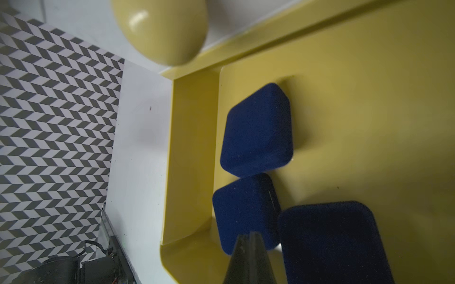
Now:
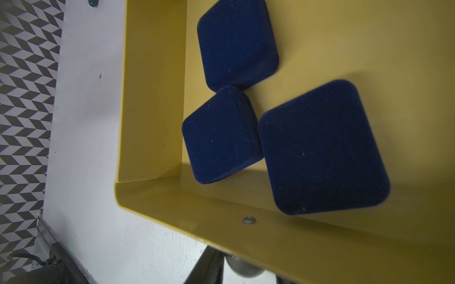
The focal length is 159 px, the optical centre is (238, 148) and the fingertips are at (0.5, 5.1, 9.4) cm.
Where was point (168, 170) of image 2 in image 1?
[201, 225]
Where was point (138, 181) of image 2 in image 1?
[178, 240]
